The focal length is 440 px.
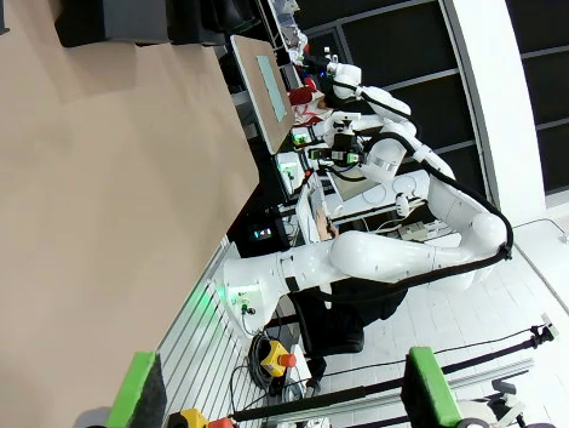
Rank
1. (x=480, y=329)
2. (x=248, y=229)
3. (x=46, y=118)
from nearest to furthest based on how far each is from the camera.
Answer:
1. (x=46, y=118)
2. (x=248, y=229)
3. (x=480, y=329)

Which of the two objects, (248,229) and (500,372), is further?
(248,229)

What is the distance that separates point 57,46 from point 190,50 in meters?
0.509

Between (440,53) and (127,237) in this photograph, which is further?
(440,53)

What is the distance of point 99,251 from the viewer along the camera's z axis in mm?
452

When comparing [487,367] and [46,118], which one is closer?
[46,118]

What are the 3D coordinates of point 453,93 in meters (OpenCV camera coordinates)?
(1.605, -1.158, 3.883)

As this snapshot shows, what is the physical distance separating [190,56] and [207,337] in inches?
24.77

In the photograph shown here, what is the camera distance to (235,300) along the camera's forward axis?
1069 mm

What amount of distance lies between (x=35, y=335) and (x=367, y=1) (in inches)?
166.21

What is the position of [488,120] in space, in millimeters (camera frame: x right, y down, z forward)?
(1835, -859, 3617)

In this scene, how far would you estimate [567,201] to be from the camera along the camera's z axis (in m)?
3.545

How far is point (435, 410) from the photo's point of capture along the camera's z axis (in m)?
0.111

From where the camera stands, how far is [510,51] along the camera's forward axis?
11.143 ft

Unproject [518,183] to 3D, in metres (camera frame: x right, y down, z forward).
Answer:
(2.179, -0.304, 3.690)

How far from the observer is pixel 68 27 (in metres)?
0.459

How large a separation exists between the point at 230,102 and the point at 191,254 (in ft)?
1.944

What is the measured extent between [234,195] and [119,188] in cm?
44.8

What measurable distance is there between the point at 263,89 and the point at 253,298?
135.8 cm

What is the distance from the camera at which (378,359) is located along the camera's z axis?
9.129 ft

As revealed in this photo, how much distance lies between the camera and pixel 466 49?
3.509 m

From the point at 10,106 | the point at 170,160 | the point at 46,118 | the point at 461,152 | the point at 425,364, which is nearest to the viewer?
the point at 425,364

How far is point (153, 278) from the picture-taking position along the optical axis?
0.543 metres
